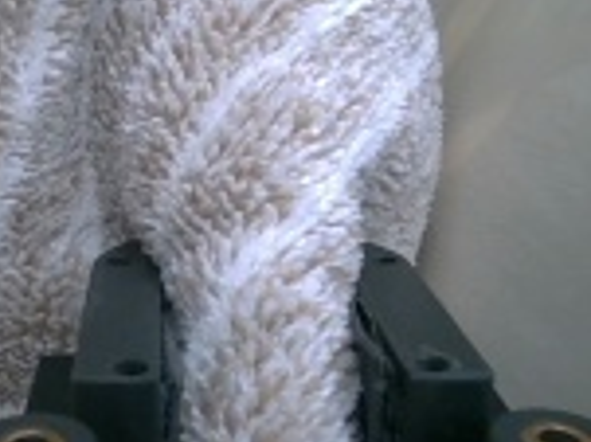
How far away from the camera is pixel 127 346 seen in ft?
0.253

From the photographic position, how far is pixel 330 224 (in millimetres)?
88

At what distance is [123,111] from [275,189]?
0.063 ft

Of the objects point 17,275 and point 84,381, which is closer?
point 84,381

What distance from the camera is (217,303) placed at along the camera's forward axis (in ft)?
0.276

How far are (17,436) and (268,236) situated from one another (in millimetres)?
32

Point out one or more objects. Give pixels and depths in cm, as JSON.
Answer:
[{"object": "beige-and-white striped terry towel", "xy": [166, 131], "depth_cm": 9.0}]

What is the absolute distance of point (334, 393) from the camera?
81mm

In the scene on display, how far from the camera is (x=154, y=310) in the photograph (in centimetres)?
8.4

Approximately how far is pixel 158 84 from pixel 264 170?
0.049 ft

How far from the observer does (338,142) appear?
0.091 metres

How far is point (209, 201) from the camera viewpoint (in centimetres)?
8.8

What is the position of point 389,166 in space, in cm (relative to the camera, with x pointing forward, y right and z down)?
(9.8, 1.0, -0.6)

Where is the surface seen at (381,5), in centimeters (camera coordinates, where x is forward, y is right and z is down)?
(9.7, 0.9, -2.4)

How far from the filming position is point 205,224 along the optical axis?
0.088m

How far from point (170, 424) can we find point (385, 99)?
1.65 inches
